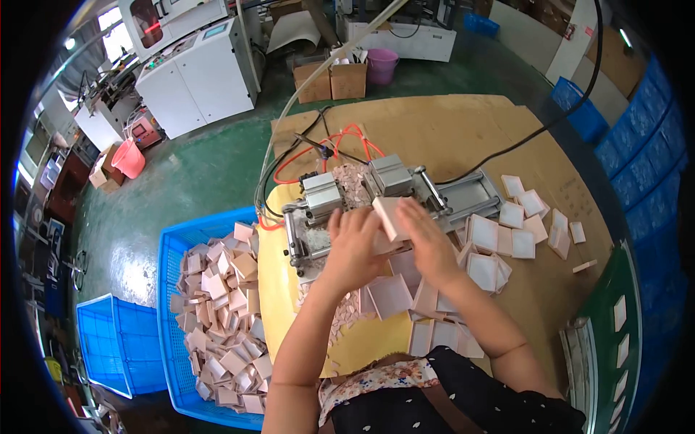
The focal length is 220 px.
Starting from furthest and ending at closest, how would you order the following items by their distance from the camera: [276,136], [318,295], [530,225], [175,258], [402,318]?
[175,258], [276,136], [530,225], [402,318], [318,295]

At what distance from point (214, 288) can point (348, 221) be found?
25.47 inches

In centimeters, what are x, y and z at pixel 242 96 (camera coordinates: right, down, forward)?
(-92.3, -101.8, 144.3)

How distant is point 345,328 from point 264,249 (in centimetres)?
38.3

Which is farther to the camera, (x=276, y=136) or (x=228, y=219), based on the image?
(x=228, y=219)

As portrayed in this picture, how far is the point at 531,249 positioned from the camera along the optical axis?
468 millimetres

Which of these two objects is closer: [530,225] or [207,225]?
[530,225]

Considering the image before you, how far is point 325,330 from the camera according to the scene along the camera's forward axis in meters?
0.312

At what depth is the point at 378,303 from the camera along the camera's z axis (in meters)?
0.455

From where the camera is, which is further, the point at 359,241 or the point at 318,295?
the point at 359,241

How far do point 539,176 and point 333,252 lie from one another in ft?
2.648

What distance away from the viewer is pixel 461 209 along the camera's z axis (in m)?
0.533

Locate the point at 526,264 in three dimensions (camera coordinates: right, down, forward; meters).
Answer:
(0.490, 0.125, 0.487)

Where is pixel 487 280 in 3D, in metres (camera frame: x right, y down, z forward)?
(0.302, 0.136, 0.429)

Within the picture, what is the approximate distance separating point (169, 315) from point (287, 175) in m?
0.762

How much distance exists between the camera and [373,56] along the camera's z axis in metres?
1.601

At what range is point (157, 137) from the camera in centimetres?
157.3

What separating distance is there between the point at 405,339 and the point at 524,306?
339 mm

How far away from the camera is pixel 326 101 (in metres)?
1.798

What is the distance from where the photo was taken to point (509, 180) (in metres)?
0.588

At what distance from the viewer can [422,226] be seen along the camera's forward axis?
13.07 inches

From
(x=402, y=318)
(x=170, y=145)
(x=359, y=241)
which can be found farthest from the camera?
(x=170, y=145)

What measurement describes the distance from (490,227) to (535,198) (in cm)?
24.8
